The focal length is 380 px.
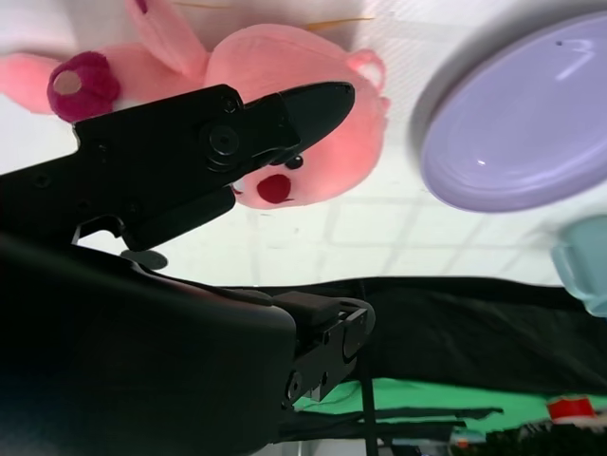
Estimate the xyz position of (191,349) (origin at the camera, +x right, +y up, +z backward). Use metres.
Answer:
(-0.020, -0.021, -0.065)

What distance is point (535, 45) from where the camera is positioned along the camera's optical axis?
9.55 inches

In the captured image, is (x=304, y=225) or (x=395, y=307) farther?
(x=395, y=307)

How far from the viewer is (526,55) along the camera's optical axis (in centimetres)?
25.3

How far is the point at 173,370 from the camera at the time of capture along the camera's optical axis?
0.06 meters

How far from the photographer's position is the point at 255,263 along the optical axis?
1.659 feet

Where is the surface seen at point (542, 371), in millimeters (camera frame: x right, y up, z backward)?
(531, -317, -832)

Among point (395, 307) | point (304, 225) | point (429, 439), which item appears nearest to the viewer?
point (304, 225)

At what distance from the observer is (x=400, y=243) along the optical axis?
472 millimetres

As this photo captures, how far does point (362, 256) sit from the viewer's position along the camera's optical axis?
19.53 inches

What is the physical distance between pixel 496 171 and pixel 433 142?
93 millimetres

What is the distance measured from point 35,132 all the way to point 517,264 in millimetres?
581

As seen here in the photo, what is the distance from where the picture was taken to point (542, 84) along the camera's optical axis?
0.905 ft

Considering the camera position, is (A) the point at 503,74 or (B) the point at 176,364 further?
(A) the point at 503,74

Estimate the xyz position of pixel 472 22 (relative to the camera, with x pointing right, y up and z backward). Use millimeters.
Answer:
(109, 137, -243)

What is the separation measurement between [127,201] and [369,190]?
328 mm

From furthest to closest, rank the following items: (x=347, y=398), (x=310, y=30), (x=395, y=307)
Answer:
(x=395, y=307) → (x=347, y=398) → (x=310, y=30)

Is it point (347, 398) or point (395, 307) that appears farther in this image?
point (395, 307)

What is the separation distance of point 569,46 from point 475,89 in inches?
2.41

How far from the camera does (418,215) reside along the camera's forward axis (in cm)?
42.1

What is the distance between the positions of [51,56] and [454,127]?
30.1 cm

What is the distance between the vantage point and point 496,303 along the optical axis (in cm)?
88.8
